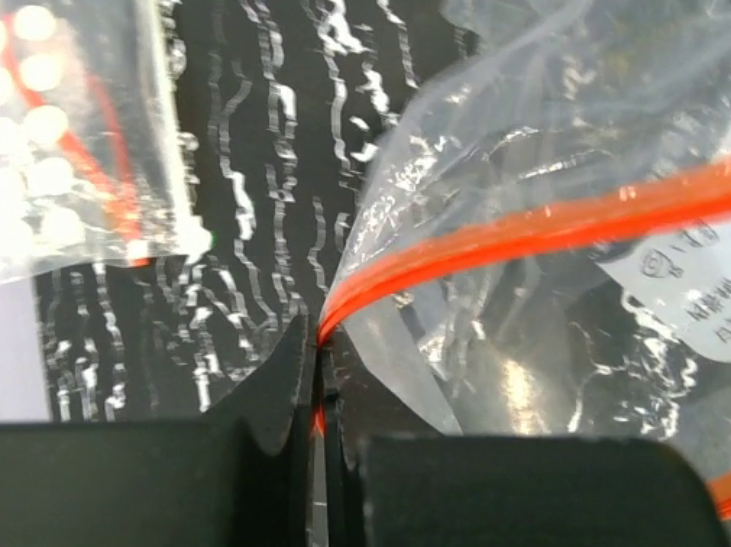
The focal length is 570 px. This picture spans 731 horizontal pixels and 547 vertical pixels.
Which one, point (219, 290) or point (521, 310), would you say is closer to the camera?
point (521, 310)

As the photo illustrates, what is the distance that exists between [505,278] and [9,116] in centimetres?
39.5

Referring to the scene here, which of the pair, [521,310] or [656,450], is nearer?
[656,450]

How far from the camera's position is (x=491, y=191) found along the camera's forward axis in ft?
1.073

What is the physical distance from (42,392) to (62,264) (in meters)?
0.196

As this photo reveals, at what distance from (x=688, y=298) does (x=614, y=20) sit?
147 mm

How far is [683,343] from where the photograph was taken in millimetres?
286

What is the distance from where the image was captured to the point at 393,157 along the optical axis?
35.7cm

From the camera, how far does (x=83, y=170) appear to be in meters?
0.423

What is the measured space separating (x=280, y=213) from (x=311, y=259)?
43 millimetres

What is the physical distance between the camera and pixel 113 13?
1.447 feet

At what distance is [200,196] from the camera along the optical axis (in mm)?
440

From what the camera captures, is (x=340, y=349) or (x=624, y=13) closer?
(x=340, y=349)

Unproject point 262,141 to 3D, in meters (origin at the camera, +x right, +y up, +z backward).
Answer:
(-0.076, 0.097, -0.410)

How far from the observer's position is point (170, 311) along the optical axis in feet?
1.502

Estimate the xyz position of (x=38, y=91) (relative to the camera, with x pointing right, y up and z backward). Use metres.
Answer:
(-0.254, 0.141, -0.418)

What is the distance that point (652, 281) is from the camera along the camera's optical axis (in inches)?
11.37

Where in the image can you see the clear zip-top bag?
(559, 100)
